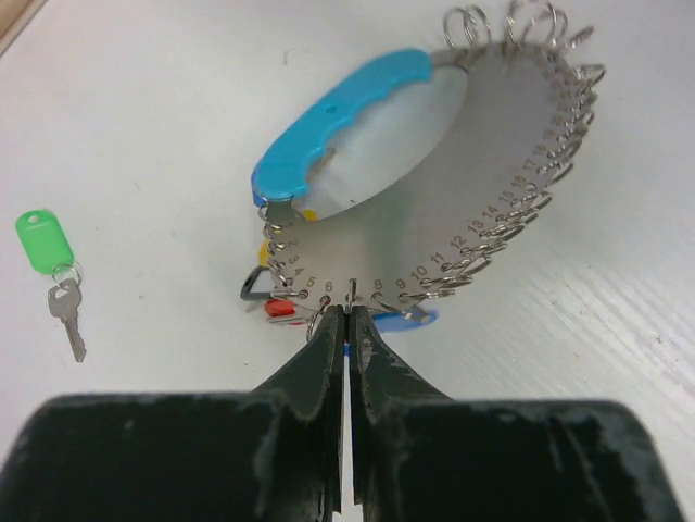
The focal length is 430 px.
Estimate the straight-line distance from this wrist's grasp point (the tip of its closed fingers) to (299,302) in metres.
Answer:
0.020

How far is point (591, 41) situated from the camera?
0.204 metres

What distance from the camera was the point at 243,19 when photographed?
0.257 meters

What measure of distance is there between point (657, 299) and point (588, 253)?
0.034 m

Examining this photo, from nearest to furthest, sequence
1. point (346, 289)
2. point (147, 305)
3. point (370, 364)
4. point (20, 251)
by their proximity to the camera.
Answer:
1. point (370, 364)
2. point (346, 289)
3. point (147, 305)
4. point (20, 251)

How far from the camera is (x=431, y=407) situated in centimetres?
3.3

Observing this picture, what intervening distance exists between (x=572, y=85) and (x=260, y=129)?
0.162 metres

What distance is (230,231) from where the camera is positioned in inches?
9.54

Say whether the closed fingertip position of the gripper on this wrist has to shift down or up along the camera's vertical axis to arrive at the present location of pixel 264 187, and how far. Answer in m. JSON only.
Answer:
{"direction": "up", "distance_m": 0.052}

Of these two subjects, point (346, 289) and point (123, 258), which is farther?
point (123, 258)

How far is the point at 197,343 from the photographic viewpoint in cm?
24.0

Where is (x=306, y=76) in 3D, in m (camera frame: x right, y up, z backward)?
(-0.027, 0.105, -0.242)

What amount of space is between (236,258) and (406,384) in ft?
0.582

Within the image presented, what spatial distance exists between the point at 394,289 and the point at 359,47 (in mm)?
153

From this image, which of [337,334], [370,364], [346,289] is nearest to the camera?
[370,364]

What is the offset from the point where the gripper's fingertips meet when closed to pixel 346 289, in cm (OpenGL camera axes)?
(0.0, 0.8, -0.9)

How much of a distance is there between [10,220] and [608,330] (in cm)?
36.8

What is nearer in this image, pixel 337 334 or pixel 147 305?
pixel 337 334

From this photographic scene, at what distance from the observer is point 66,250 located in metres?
0.268

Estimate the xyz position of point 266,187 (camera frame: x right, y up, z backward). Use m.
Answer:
(-0.039, 0.033, -0.191)

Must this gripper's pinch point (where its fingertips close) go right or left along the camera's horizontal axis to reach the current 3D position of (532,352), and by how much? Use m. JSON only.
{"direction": "right", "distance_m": 0.085}

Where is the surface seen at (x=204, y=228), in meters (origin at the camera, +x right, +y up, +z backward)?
(-0.087, 0.018, -0.247)

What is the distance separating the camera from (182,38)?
0.877 feet

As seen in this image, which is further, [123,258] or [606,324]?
[123,258]

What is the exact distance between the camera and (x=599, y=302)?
0.190 metres

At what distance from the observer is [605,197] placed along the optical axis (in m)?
0.195
